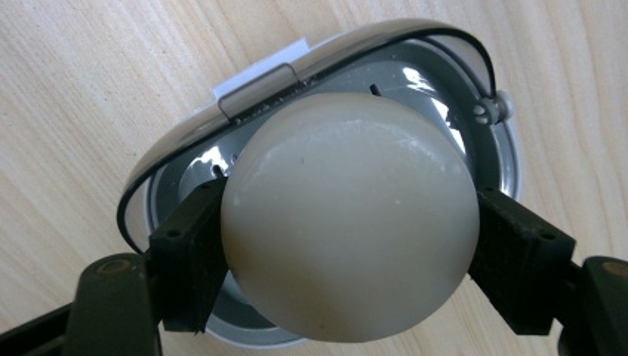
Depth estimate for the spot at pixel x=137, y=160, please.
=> Estimated at 145 millimeters.
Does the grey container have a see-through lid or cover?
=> Yes, a tinted one
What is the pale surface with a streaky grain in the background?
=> A light wood tabletop
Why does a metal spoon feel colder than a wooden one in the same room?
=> Metal conducts heat away from your hand faster than wood does.
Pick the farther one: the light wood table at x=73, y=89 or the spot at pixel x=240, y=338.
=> That would be the light wood table at x=73, y=89.
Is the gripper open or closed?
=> Closed around a round object
